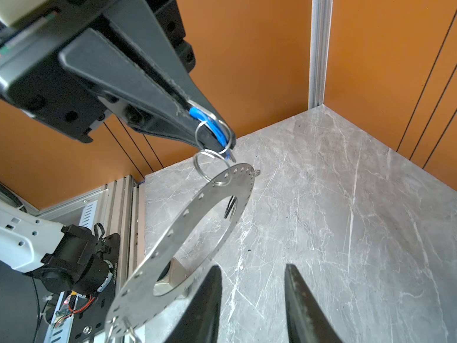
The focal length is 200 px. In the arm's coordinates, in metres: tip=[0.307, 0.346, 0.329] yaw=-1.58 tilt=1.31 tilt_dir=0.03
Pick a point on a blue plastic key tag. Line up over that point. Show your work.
Blue plastic key tag: at (205, 119)
Where the gripper would land: below the picture
Offset right in the picture ≈ -0.014 m
Offset up in the picture ≈ 0.047 m
Picture right, in the arm's axes = (cos(yaw), sin(yaw)) = (cos(-1.58), sin(-1.58)) = (-0.009, -1.000)
Picture up, in the arm's axes = (-sin(yaw), cos(yaw)) = (1.000, -0.009)
Move = offset right × picture right + offset up × picture up = -0.014 × (-0.009, -1.000) + 0.047 × (1.000, -0.009) = (0.047, 0.014) m
Target = tip + move = (0.307, 0.346) + (0.047, 0.014) = (0.354, 0.360) m
Length of the move = √(0.047² + 0.014²) = 0.049 m
Already lined up (within 0.02 m)? 0.049 ≥ 0.02, so no
